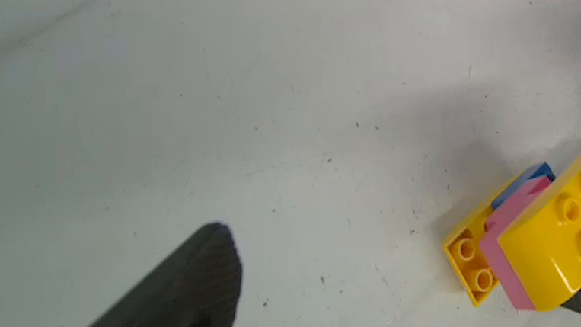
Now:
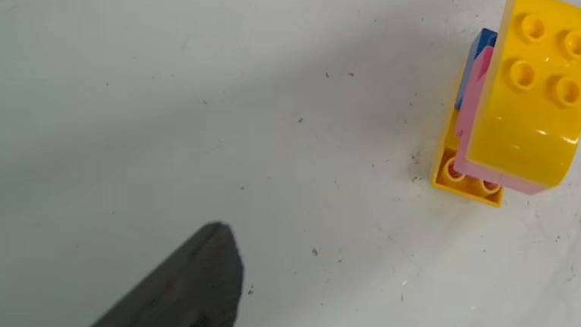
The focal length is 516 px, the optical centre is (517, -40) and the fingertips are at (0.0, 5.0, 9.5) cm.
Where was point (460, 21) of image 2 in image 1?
[472, 98]
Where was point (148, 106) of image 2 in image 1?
[208, 121]
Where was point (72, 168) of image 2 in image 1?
[139, 163]
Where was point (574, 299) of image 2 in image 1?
out of view
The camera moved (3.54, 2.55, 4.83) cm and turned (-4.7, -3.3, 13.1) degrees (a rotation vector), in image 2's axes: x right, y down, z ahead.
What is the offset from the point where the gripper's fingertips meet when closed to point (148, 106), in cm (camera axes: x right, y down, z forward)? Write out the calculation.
In image 1: (208, 121)
Lens distortion: small
Without the rotation = (208, 121) rotated by (4.7, 3.3, -13.1) degrees = (291, 130)
Shift in x = 291 - 148 = 143 px
Pixels from centre = 291 - 517 = -226 px
Depth = (focal length · move right - pixels from centre · move ahead) / shift = (516 · 3.54 - (-226) · 4.83) / 143 = (1826.64 - (-1091.58)) / 143 = 2918.22 / 143 = 20.4 cm
Right of the camera ≈ -14.7 cm
Down from the camera ≈ 5.4 cm
From the fingertips = (right, down, depth) - fingertips = (-14.7, 5.4, 20.4) - (0.0, 5.0, 9.5) = (-14.7, 0.4, 10.9) cm
Between the fingers? no
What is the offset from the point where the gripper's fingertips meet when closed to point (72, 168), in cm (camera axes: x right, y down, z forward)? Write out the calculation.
In image 1: (139, 163)
Lens distortion: small
Without the rotation = (139, 163) rotated by (4.7, 3.3, -13.1) degrees = (241, 180)
Shift in x = 241 - 72 = 169 px
Pixels from centre = 241 - 517 = -276 px
Depth = (focal length · move right - pixels from centre · move ahead) / shift = (516 · 3.54 - (-276) · 4.83) / 169 = (1826.64 - (-1333.08)) / 169 = 3159.72 / 169 = 18.7 cm
Right of the camera ≈ -16.3 cm
Down from the camera ≈ 7.1 cm
From the fingertips = (right, down, depth) - fingertips = (-16.3, 7.1, 18.7) - (0.0, 5.0, 9.5) = (-16.3, 2.1, 9.2) cm
Between the fingers? no
